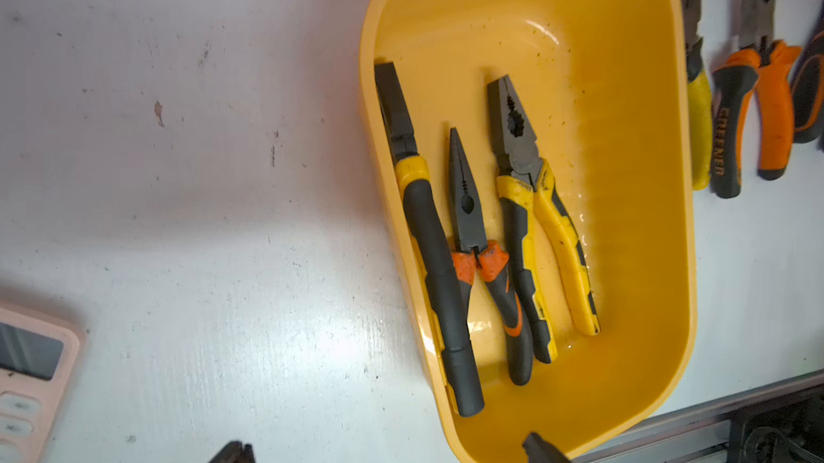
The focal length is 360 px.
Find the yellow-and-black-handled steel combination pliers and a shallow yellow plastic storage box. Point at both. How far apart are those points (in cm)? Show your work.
Yellow-and-black-handled steel combination pliers: pixel (528, 193), depth ≈ 21.6 cm
Shallow yellow plastic storage box: pixel (560, 16), depth ≈ 20.9 cm
Difference in the image plane ≈ 9.8 cm
Depth difference = 21.6 − 20.9 = 0.7 cm
Straight-line distance = √(difference in the image plane² + depth difference²) = √(9.8² + 0.7²) = 9.8 cm
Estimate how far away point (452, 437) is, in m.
0.17
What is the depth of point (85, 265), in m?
0.18
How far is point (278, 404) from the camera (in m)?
0.22
